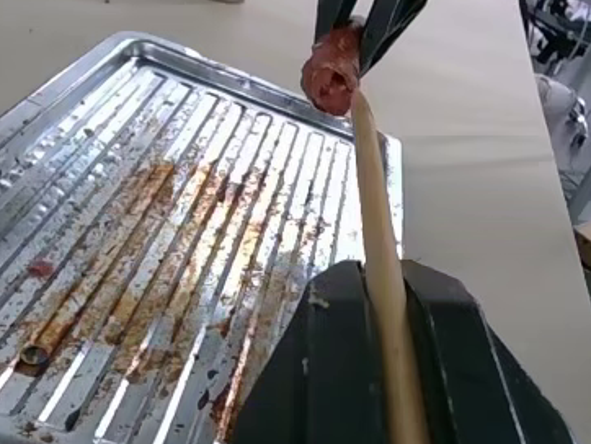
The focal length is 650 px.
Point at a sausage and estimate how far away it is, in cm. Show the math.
Position in the image: (332, 69)
Opposite edges: (303, 66), (357, 70)
Size in the image = √((357 - 303)² + (70 - 66)²) = 54 px
True size ≈ 1.6 cm
Distance from the camera = focal length · true size / size in the image = 650 · 1.6 / 54 = 19.3 cm
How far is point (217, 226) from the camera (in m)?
0.220
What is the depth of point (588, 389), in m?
0.220
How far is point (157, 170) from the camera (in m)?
0.235
